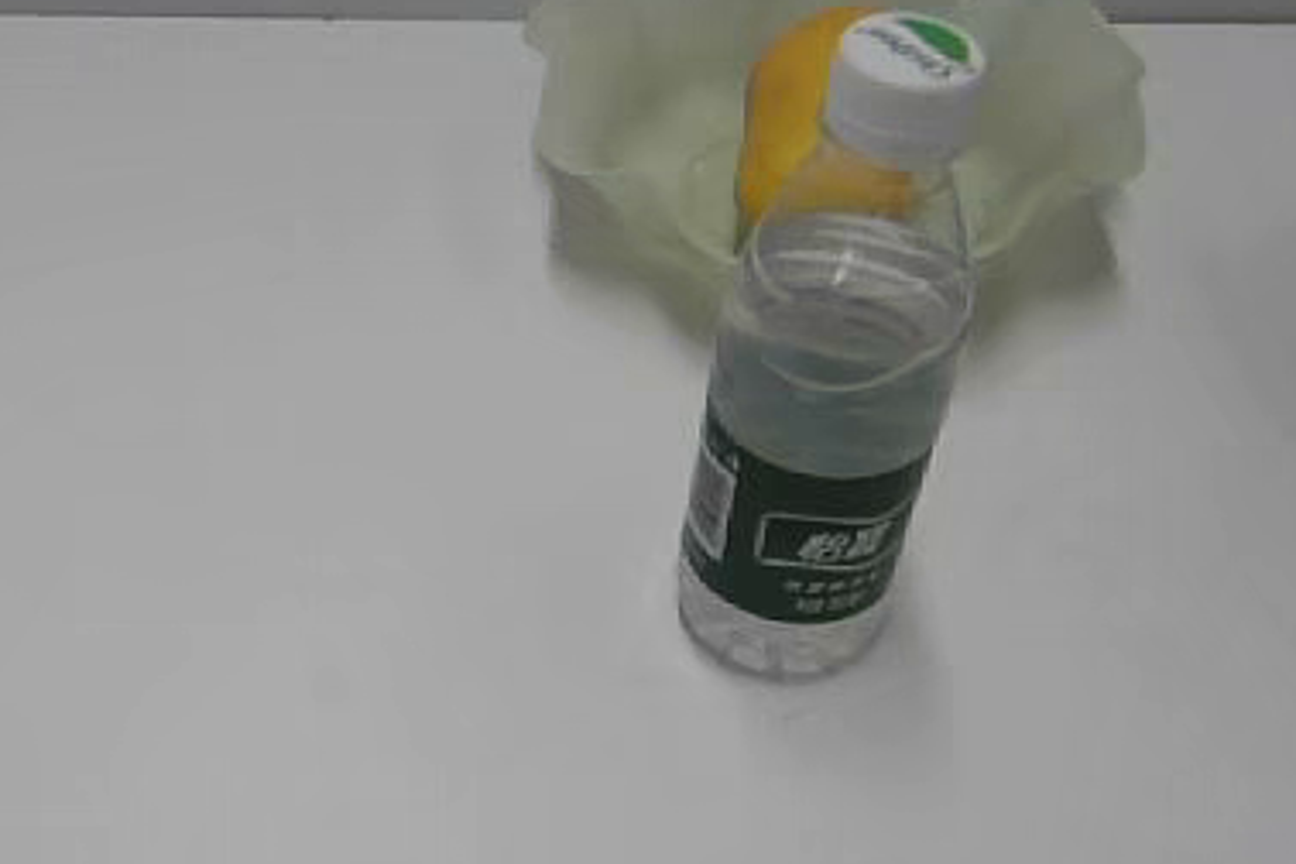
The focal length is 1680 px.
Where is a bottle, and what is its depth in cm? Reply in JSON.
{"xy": [845, 317], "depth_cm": 37.2}
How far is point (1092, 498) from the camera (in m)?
0.508
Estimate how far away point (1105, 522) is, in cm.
50.1
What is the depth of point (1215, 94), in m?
0.669
